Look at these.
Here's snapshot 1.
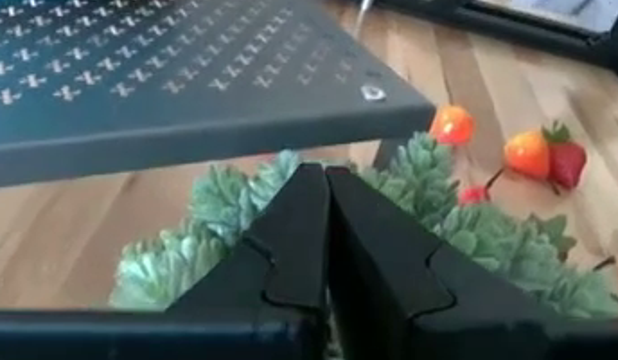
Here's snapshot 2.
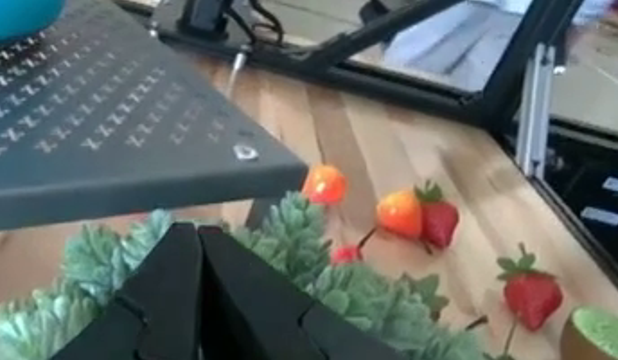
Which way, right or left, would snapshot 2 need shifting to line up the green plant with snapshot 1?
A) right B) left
A) right
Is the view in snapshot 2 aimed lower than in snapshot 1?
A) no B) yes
A) no
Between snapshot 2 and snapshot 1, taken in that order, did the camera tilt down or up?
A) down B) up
A) down
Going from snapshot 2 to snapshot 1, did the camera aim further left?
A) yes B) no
A) yes
